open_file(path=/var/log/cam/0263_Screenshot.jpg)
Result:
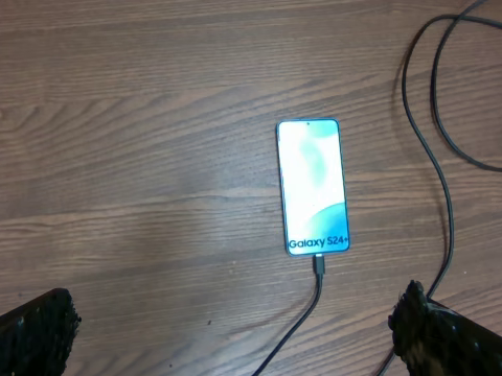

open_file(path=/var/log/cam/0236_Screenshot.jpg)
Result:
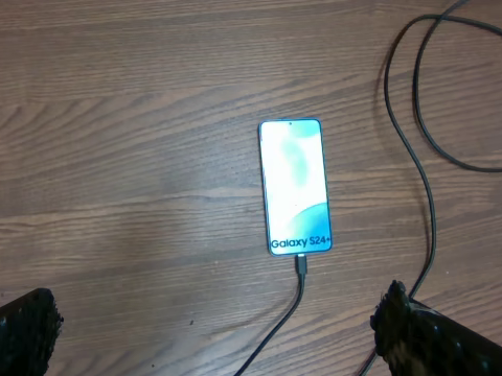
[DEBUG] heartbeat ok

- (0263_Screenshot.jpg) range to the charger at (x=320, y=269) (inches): 15.6
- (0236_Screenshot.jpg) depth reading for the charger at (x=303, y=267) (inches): 15.8
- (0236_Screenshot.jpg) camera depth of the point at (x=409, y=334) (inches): 3.5
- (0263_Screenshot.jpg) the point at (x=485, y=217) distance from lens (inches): 17.2
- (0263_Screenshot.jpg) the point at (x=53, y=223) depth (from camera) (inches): 14.3
